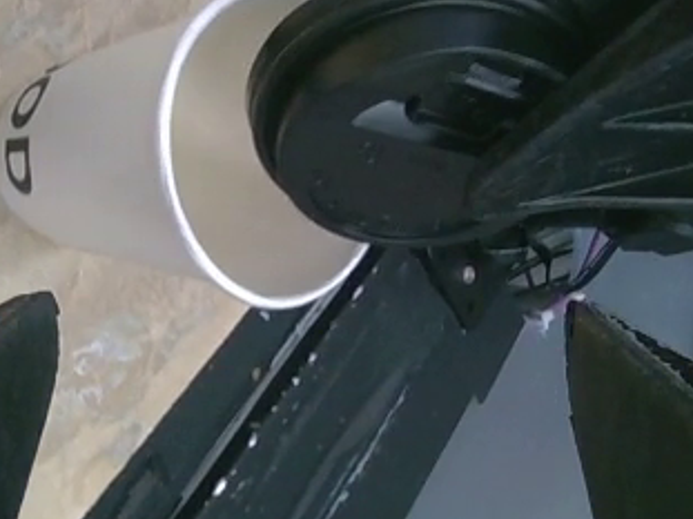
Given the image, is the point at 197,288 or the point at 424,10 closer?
the point at 424,10

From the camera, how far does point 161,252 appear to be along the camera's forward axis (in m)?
0.23

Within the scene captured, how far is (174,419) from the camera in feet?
1.16

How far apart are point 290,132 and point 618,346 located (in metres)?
0.10

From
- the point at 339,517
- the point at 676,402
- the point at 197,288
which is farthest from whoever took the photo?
the point at 339,517

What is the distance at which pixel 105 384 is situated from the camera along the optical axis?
0.33 meters

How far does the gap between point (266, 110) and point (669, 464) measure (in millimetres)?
125

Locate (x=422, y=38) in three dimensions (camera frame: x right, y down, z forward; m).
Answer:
(0.016, -0.047, 0.182)

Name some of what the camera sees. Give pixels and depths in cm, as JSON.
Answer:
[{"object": "black lid", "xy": [408, 103], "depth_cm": 19.1}]

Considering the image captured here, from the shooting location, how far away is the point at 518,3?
188mm

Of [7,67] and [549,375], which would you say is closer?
[7,67]

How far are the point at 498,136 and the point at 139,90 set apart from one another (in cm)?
8.9

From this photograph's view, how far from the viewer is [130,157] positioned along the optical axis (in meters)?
0.22

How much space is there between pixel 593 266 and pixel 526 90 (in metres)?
0.39

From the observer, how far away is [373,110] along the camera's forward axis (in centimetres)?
19.4

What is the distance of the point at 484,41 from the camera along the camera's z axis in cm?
18.4

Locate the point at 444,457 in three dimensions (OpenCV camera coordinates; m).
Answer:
(0.053, 0.106, 0.482)

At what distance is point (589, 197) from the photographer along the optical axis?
20.6 centimetres
